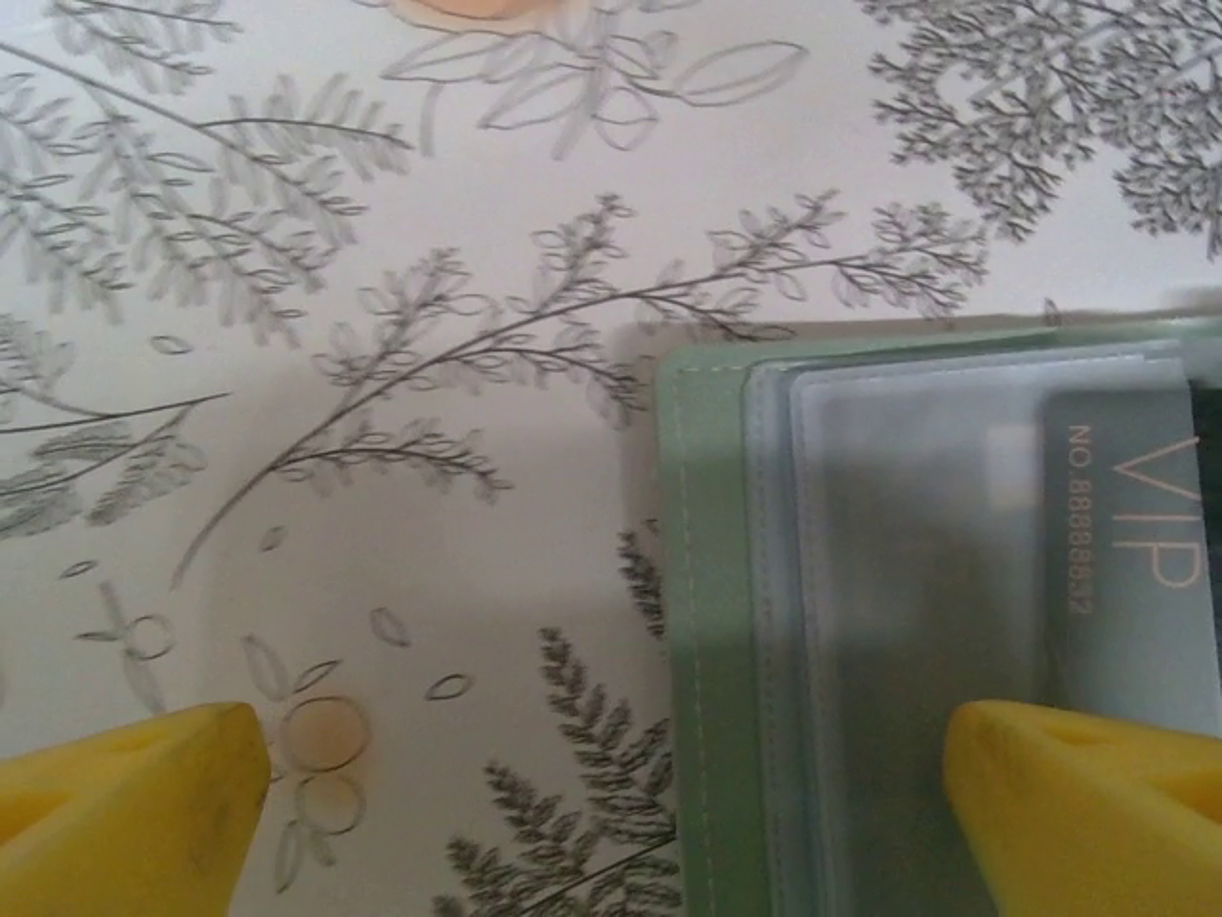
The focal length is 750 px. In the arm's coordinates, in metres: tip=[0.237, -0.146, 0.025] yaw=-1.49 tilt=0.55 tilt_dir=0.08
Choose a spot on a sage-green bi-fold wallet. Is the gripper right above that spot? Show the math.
Sage-green bi-fold wallet: at (860, 520)
Spot straight below the gripper: (631, 706)
Error right in the picture ≈ 0.032 m
Error up in the picture ≈ 0.026 m
Picture right, in the arm's axes = (cos(yaw), sin(yaw)) = (cos(-1.49), sin(-1.49)) = (0.081, -0.997)
Picture up, in the arm's axes = (-sin(yaw), cos(yaw)) = (0.997, 0.081)
Move = error right × picture right + error up × picture up = 0.032 × (0.081, -0.997) + 0.026 × (0.997, 0.081) = (0.029, -0.030) m
New position = tip + move = (0.237, -0.146) + (0.029, -0.030) = (0.266, -0.176) m
Distance to move = √(0.029² + (-0.030)²) = 0.042 m
Lined up (within 0.02 m)? 0.042 ≥ 0.02, so no
